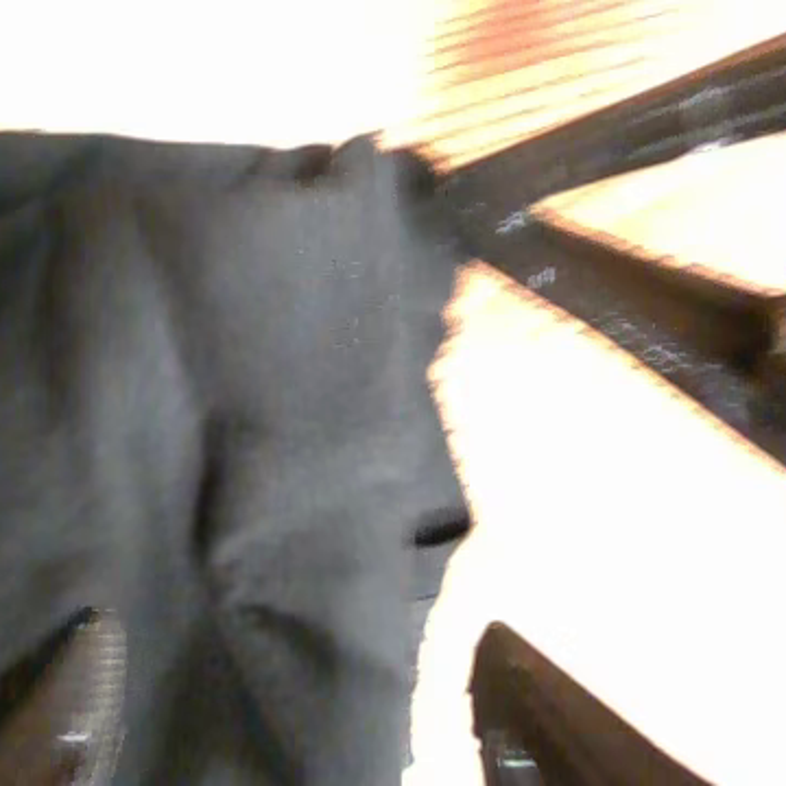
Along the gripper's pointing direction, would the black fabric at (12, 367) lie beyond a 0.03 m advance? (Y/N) Y
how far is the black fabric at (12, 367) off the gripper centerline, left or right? 65 mm to the left.
